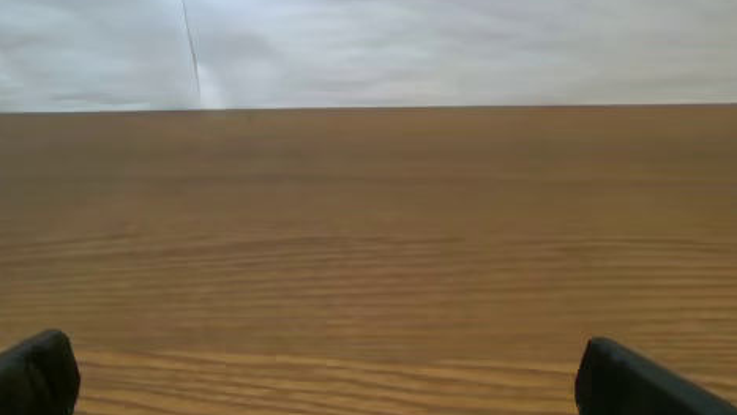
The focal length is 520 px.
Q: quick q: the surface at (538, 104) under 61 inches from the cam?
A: Yes
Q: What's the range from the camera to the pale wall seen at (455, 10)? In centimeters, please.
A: About 56.9 centimeters
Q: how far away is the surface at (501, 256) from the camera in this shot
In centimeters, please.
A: About 39.8 centimeters
